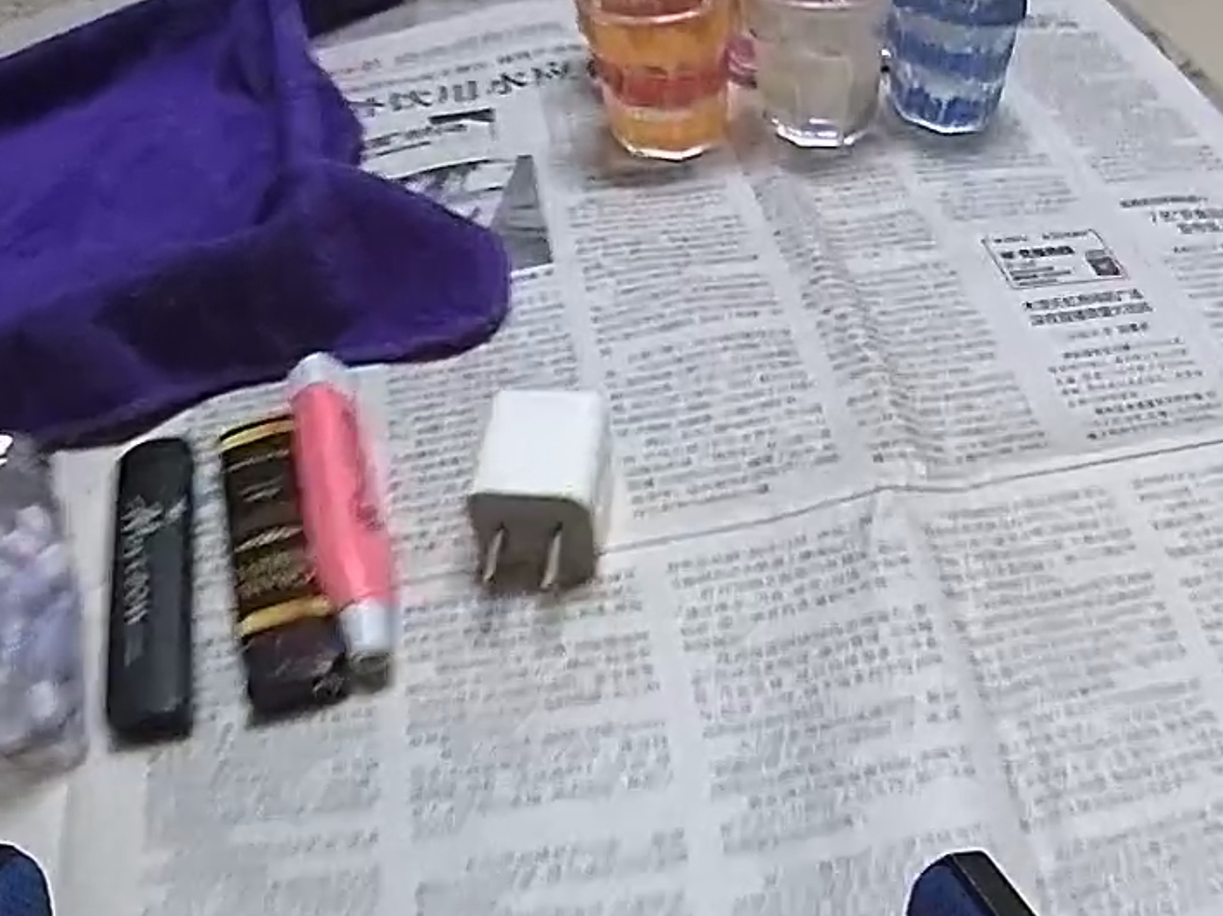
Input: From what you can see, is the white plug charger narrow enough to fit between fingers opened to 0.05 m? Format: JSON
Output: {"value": true}
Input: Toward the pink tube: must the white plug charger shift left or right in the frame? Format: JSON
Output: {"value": "left"}
